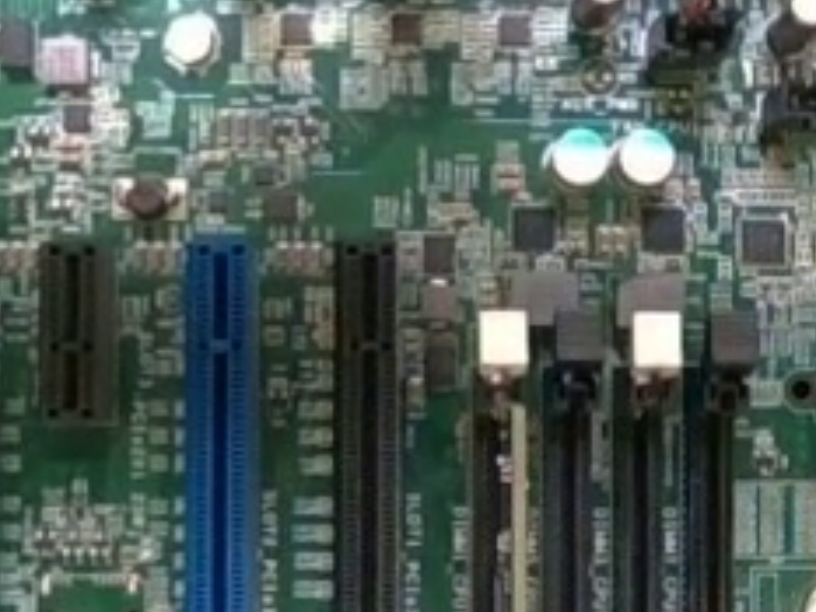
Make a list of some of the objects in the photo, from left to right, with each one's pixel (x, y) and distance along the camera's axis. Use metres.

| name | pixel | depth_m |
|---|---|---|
| black plastic part | [78, 299] | 0.197 |
| black plastic part | [681, 50] | 0.194 |

